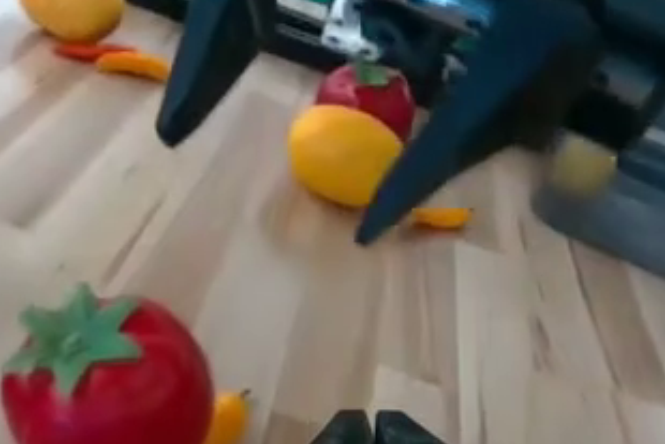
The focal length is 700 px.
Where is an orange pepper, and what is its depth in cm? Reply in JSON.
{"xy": [134, 63], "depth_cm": 48.7}
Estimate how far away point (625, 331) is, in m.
0.430
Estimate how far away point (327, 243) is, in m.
0.406
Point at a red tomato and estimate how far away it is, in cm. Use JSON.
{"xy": [110, 430], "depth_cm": 20.4}
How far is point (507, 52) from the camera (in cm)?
18.6
